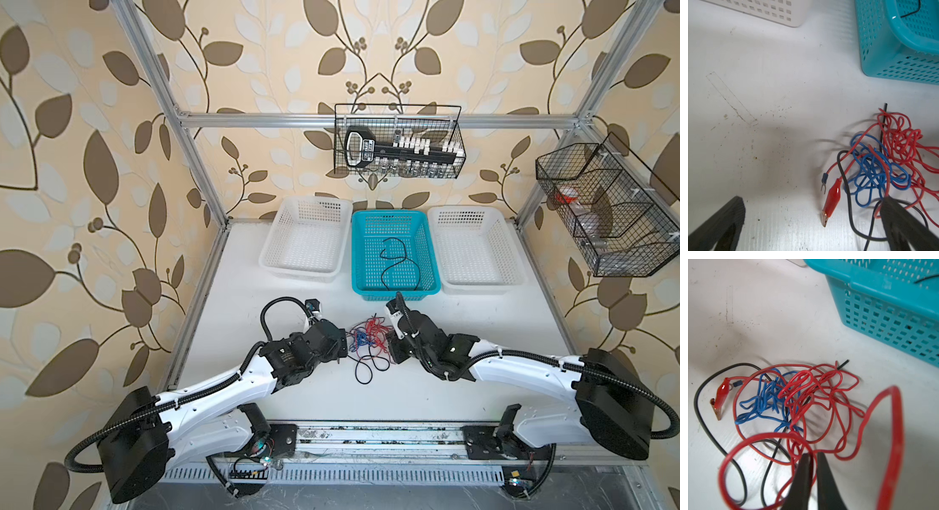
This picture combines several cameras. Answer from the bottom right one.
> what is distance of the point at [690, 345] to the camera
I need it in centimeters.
23.8 centimeters.
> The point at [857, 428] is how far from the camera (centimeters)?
17.3 centimeters.
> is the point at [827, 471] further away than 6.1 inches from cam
No.
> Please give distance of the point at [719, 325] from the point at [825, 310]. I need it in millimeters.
187 millimeters.
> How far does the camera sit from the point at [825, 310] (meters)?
0.227 meters.
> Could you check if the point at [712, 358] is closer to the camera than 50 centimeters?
Yes.
